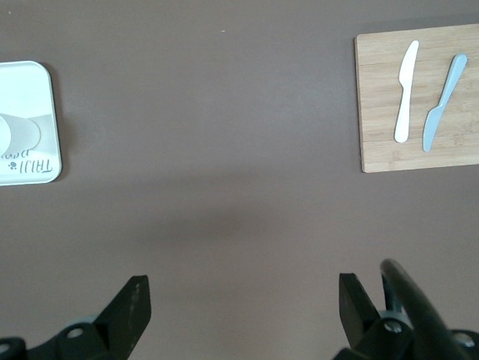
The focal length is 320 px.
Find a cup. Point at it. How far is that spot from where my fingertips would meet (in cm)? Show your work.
Where the fingertips would meet: at (244, 278), depth ≈ 16.4 cm
Cup: at (10, 135), depth ≈ 52.5 cm
Ahead = object depth - fingertip depth = 52.5 - 16.4 = 36.1 cm
Right of the fingertips ≈ -41.0 cm
Down from the fingertips ≈ -10.2 cm
Total distance = sqrt(ahead^2 + right^2 + down^2) = sqrt(36.1^2 + (-41.0)^2 + (-10.2)^2) = 55.6 cm
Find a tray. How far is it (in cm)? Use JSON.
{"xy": [35, 102], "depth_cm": 58.1}
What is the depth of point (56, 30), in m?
0.571
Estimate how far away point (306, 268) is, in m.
0.605
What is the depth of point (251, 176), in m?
0.590
